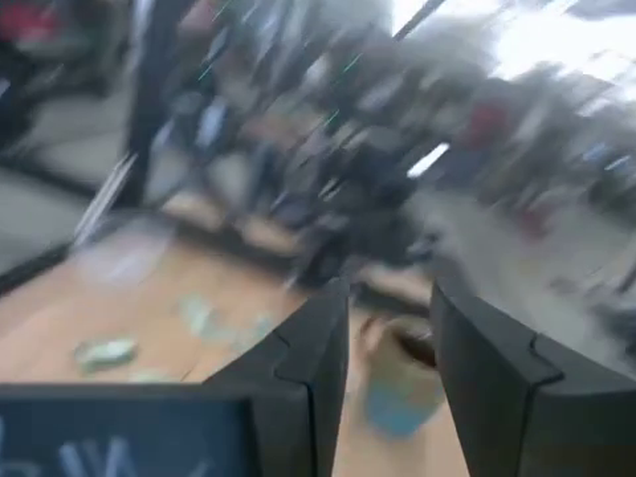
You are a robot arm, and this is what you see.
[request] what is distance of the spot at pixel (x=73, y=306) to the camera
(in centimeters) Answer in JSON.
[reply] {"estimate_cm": 53.8}
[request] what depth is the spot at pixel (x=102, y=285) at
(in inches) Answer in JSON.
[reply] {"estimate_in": 23.3}
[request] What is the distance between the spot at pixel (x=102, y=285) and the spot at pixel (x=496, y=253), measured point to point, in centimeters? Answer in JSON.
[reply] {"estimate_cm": 349.4}
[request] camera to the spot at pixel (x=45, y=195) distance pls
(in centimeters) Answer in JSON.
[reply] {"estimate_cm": 75.9}
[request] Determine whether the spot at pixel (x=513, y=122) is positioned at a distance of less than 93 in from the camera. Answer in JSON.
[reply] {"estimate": false}
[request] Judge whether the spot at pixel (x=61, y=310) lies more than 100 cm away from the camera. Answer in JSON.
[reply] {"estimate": false}
